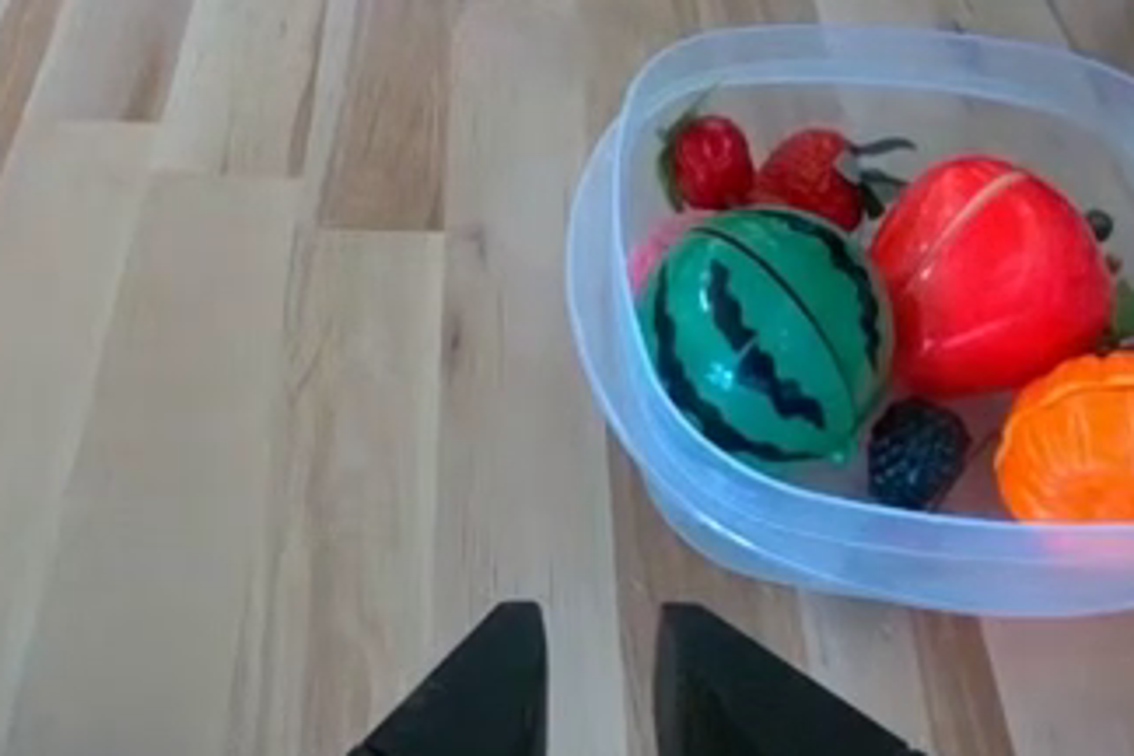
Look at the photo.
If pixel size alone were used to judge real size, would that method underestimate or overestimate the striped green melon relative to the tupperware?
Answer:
overestimate
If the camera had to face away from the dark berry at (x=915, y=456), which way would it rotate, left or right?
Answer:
left
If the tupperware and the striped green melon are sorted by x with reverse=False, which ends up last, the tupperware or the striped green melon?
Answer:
the tupperware
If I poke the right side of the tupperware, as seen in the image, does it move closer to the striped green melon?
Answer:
yes
